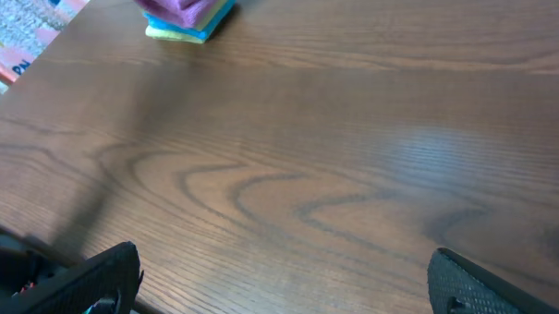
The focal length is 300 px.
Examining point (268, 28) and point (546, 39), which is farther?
point (268, 28)

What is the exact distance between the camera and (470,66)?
14.48 inches

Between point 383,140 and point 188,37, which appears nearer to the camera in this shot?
point 383,140

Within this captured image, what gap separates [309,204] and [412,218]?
0.111 metres

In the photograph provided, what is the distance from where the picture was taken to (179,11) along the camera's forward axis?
1.713 feet

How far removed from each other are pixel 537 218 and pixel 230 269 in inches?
12.06

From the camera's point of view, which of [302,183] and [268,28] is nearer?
[302,183]

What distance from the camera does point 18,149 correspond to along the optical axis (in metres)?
0.620

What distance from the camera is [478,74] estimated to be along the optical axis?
359 millimetres

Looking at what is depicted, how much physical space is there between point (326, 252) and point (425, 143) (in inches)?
6.51

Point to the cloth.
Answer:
(174, 6)

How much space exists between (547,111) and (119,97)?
0.667m

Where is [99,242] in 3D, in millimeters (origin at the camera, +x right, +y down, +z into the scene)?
(-255, 121, 422)

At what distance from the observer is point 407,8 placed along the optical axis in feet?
1.498

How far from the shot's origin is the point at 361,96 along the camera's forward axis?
400mm

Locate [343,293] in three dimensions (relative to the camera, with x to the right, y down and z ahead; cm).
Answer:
(6.2, 13.2, 28.8)

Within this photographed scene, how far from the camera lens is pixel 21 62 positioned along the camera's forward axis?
1.027 meters

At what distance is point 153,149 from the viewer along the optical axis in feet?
1.584
